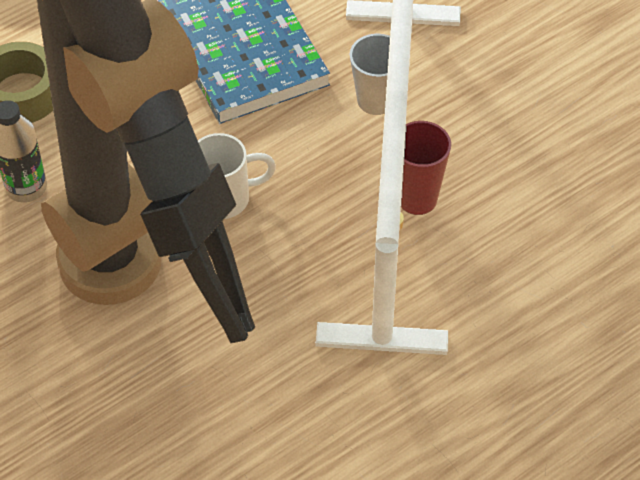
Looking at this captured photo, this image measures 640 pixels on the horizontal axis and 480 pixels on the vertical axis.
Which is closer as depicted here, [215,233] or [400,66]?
[215,233]

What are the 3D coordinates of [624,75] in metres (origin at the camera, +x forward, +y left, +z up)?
(2.211, -0.418, 0.226)

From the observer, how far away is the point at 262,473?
186.5 cm

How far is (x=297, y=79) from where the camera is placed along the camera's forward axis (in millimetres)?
2175

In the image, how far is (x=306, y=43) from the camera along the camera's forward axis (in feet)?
7.258

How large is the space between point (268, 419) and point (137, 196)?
307mm

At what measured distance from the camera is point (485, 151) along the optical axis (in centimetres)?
213.6

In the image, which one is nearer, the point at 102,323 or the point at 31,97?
the point at 102,323

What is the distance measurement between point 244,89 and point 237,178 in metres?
0.193

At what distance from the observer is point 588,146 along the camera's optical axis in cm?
214.0

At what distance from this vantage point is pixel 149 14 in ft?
5.323

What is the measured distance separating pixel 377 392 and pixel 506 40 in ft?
1.951

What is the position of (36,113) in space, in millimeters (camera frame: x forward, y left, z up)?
(2156, 380, 169)

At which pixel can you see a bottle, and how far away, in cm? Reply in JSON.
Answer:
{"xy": [20, 156], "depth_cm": 201.4}

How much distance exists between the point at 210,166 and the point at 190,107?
47.2 centimetres

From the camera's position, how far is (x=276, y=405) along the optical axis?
75.44 inches

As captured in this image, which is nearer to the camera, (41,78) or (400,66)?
(400,66)

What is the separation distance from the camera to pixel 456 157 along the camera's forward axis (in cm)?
213.0
